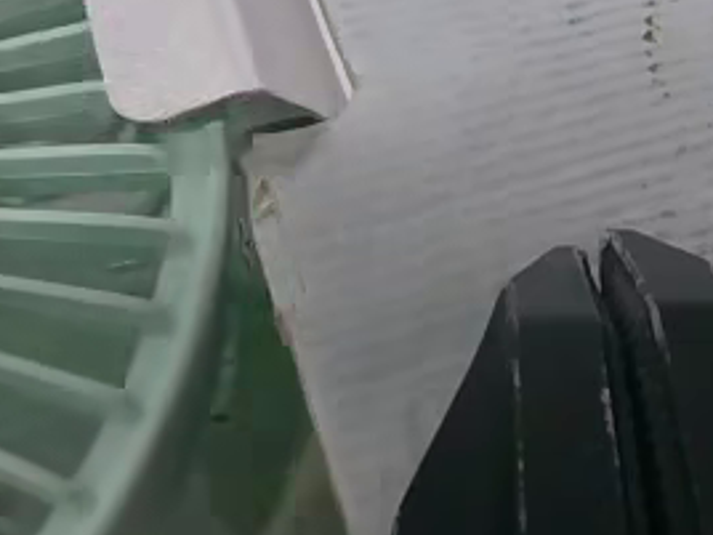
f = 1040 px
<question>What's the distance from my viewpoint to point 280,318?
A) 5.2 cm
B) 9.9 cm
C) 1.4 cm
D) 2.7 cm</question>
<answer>B)</answer>
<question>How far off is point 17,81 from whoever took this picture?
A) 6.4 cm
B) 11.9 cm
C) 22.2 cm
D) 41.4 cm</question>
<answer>B)</answer>
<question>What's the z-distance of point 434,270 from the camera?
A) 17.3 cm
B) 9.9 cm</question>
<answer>B)</answer>
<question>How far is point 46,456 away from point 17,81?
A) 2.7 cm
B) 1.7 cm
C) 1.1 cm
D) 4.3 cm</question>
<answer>D)</answer>
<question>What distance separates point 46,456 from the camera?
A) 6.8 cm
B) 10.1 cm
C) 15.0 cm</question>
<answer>B)</answer>
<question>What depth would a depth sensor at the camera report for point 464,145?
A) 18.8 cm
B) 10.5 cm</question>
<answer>B)</answer>
